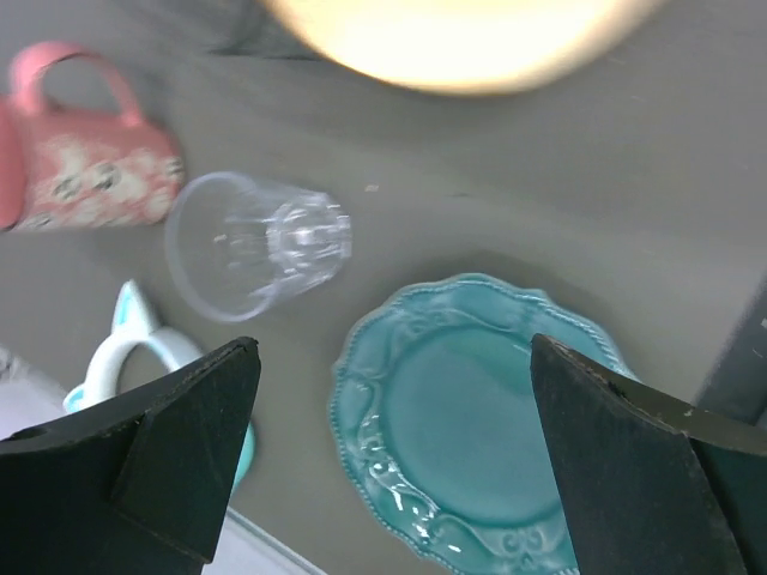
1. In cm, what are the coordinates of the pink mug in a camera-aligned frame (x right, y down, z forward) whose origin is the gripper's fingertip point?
[-20.4, -9.7, 15.3]
